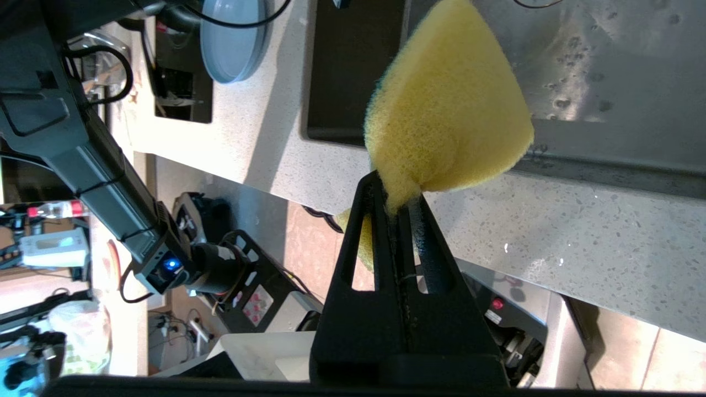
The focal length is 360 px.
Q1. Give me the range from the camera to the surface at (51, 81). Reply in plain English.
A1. The surface at (51, 81) is at a depth of 13.8 inches.

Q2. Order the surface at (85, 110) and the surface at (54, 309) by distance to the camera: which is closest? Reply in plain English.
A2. Looking at the surface at (85, 110) and the surface at (54, 309), the camera sits closer to the surface at (85, 110).

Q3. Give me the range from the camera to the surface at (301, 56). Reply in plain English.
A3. Judging by eye, the surface at (301, 56) is 21.2 inches from the camera.

